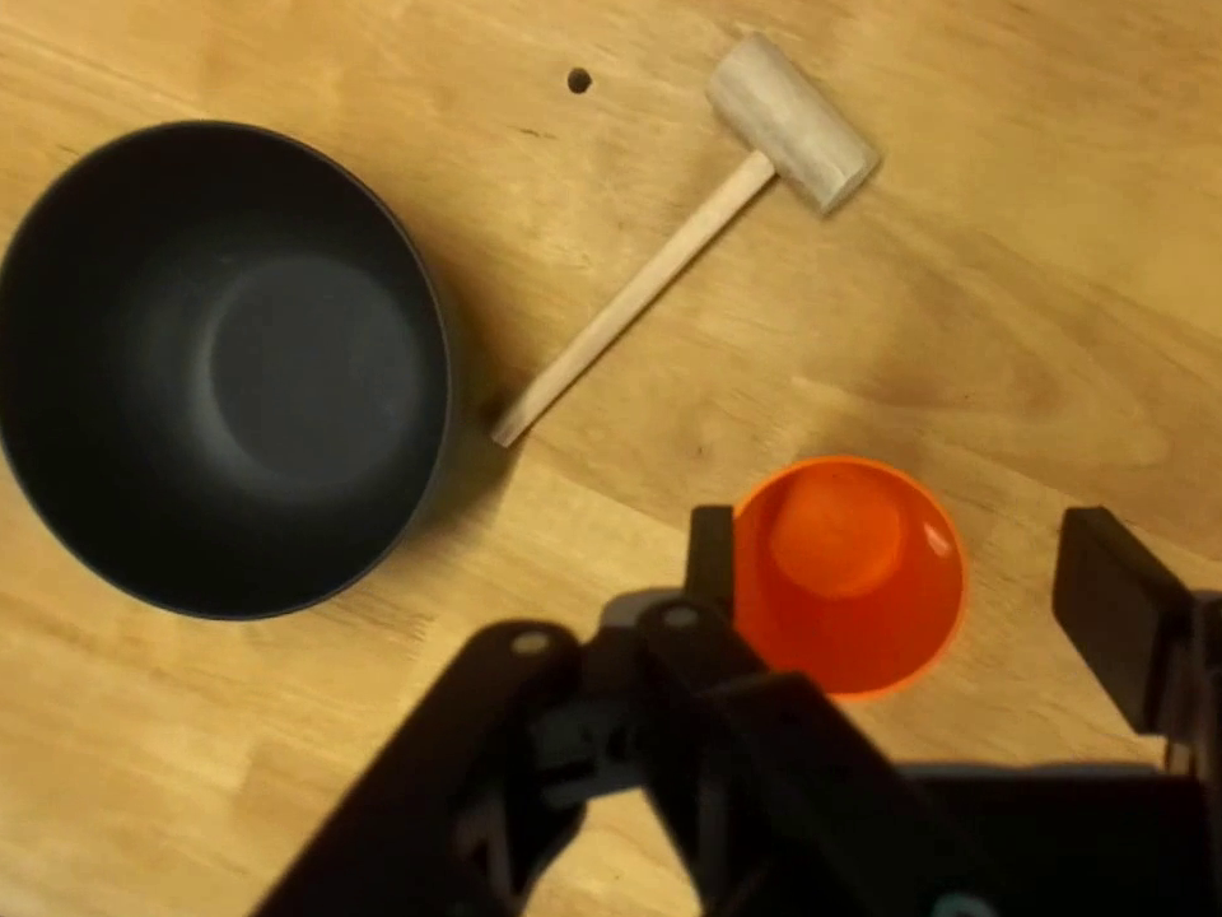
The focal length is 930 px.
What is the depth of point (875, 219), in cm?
35.5
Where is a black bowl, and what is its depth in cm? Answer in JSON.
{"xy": [223, 368], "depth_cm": 38.5}
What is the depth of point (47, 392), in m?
0.34
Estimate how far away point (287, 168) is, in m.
0.33
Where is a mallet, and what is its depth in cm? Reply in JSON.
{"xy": [649, 284], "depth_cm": 35.6}
